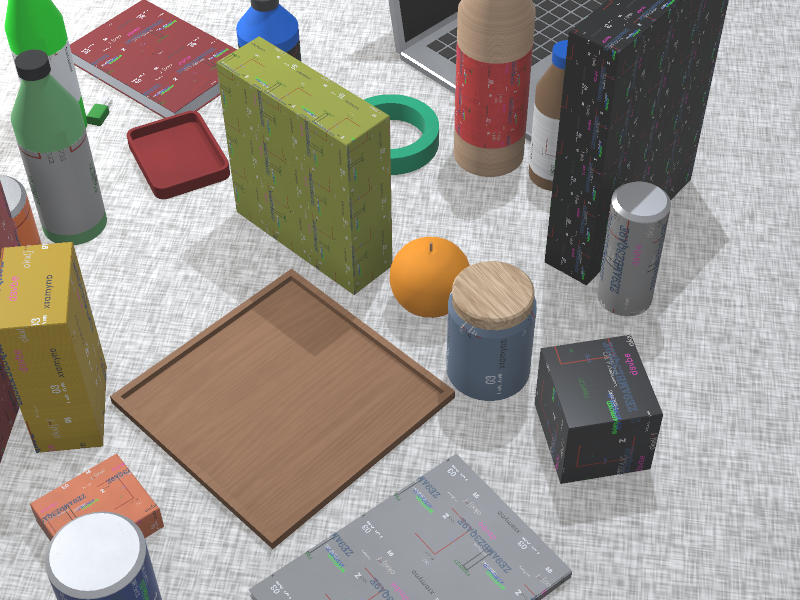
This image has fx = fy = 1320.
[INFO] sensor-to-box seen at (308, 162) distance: 121 centimeters.
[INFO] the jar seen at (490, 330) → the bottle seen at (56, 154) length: 45 centimeters.
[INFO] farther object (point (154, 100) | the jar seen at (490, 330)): Point (154, 100).
